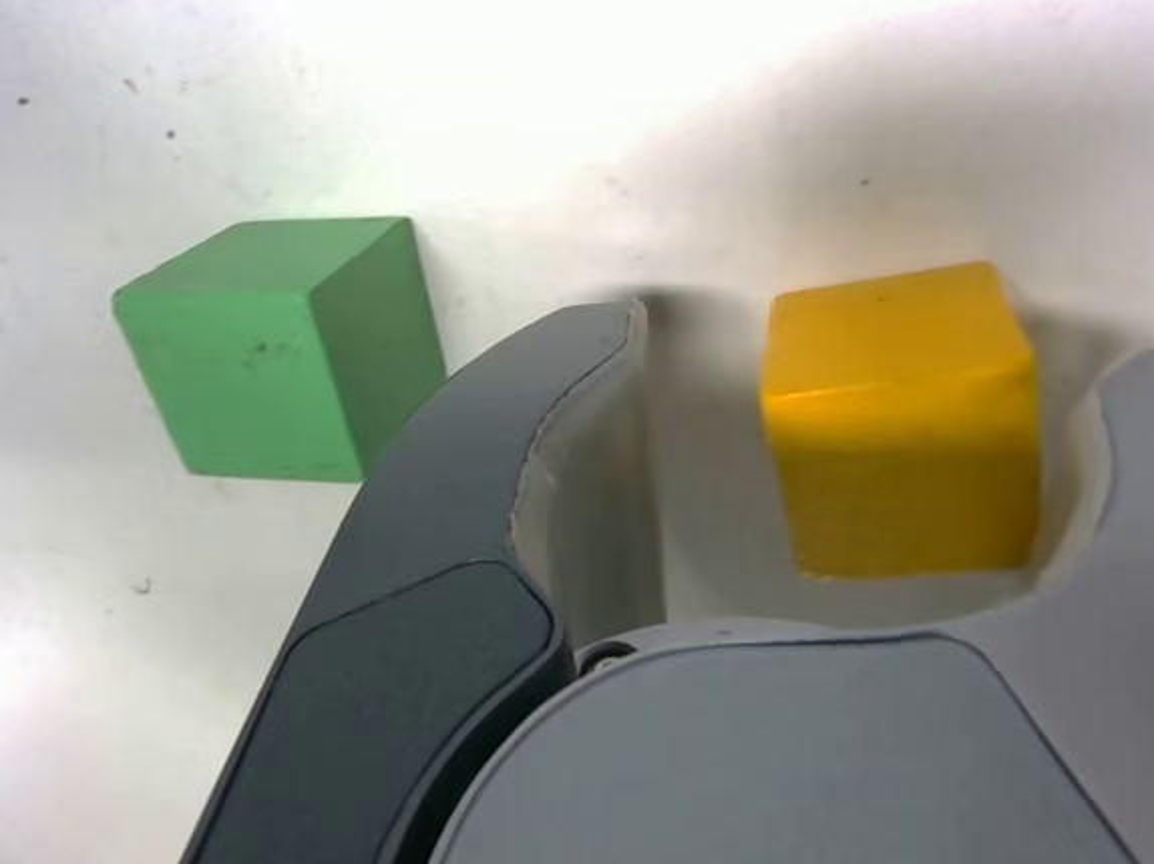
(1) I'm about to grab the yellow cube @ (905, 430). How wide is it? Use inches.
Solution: I'd put it at 1.6 inches.
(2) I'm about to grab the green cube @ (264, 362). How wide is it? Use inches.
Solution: I'd put it at 2.2 inches.
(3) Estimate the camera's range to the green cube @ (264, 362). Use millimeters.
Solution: The camera is 137 millimeters from the green cube @ (264, 362).
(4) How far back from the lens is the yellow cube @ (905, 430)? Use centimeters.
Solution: 11.9 centimeters.
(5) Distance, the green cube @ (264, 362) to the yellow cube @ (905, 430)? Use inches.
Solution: That's roughly 4.3 inches.
